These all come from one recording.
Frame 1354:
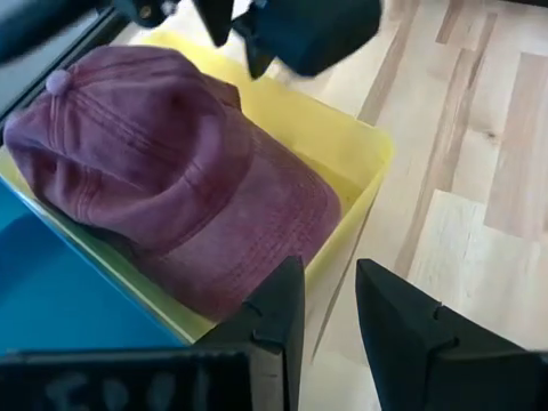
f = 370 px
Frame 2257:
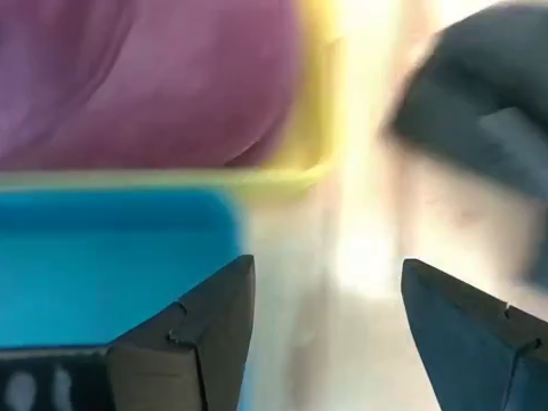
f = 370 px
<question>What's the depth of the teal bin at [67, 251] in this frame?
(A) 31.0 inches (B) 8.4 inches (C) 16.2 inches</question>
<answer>(B) 8.4 inches</answer>
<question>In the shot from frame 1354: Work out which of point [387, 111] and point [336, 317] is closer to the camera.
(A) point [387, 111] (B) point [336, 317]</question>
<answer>(B) point [336, 317]</answer>
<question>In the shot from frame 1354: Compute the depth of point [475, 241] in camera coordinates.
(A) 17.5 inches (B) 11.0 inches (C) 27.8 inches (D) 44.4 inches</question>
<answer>(B) 11.0 inches</answer>
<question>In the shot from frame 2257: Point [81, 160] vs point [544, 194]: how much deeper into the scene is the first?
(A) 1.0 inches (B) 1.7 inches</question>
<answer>(B) 1.7 inches</answer>
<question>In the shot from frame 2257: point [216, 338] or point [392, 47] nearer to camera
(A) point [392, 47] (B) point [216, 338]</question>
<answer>(B) point [216, 338]</answer>
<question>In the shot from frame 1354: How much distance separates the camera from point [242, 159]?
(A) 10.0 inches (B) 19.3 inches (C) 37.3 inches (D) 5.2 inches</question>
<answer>(A) 10.0 inches</answer>
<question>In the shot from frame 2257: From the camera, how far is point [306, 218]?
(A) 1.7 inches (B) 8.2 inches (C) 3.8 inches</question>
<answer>(B) 8.2 inches</answer>
